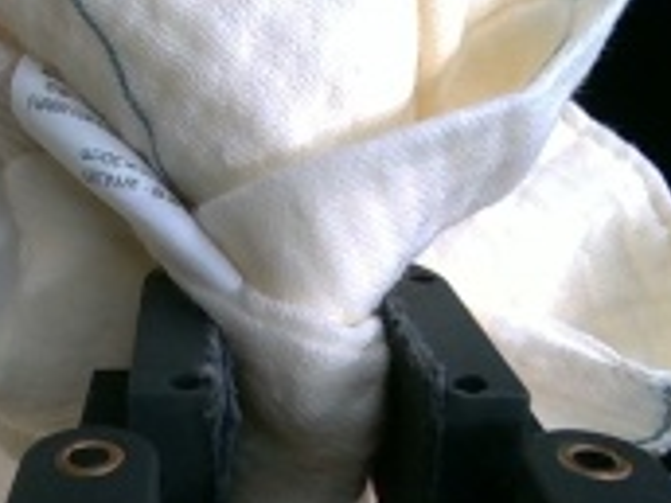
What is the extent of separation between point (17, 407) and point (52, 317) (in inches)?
0.53

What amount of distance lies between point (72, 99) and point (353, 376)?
0.042m

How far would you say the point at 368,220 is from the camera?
0.290 ft

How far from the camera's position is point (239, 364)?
90 millimetres

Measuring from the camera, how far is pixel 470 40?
0.323ft

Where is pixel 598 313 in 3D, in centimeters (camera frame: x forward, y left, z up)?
(13.8, -4.0, -1.0)

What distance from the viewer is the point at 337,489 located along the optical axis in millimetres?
97

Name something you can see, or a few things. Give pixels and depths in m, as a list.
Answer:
- fabric (169, 40): 0.083 m

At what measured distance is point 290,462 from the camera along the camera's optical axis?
94mm

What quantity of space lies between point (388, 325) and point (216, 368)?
2.1 centimetres

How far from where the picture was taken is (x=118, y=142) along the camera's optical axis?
0.088 meters

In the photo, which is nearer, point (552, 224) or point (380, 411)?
point (380, 411)

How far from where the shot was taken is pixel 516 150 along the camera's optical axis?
9.5cm

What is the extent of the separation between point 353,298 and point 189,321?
0.017 metres

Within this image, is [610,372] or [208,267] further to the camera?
[610,372]

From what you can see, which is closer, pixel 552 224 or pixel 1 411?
pixel 1 411

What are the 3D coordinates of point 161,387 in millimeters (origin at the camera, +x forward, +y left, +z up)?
(75, 16, -12)

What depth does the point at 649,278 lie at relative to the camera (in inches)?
5.49
